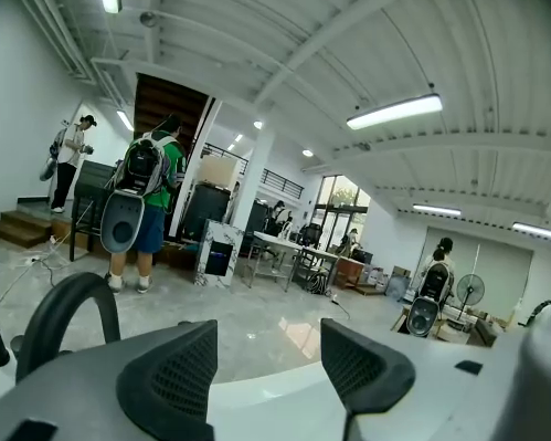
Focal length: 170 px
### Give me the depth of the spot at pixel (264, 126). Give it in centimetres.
Depth: 260.0 cm.

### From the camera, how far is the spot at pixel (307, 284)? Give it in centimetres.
Somewhere near 300.4 cm.

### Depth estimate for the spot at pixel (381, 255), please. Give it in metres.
5.453 m.

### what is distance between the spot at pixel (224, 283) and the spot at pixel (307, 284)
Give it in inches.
It comes to 65.4 in.

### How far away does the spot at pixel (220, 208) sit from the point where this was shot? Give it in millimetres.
Its depth is about 2625 mm.

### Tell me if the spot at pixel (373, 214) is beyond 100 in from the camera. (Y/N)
Y

